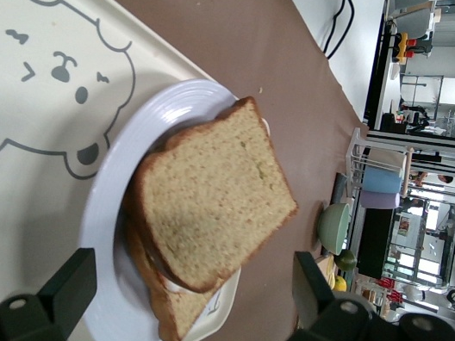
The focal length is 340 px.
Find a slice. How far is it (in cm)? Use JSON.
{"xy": [210, 195], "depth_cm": 24.7}
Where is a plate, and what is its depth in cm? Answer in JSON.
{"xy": [121, 318], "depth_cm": 22.3}
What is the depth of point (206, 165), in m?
0.247
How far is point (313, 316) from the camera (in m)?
0.117
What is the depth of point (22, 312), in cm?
10.1
